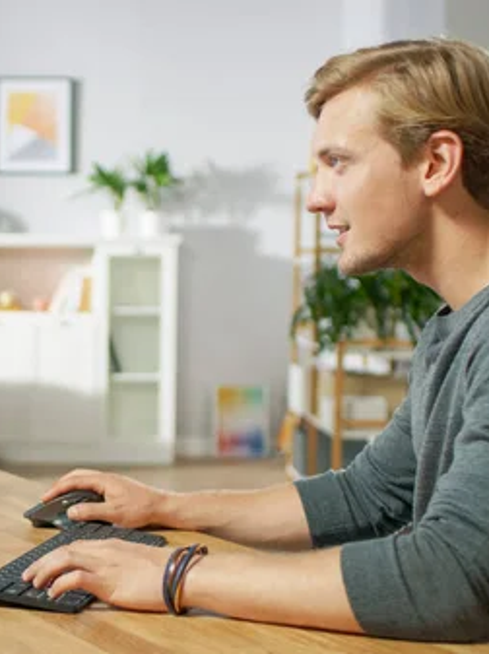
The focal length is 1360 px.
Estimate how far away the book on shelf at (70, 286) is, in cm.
729.3
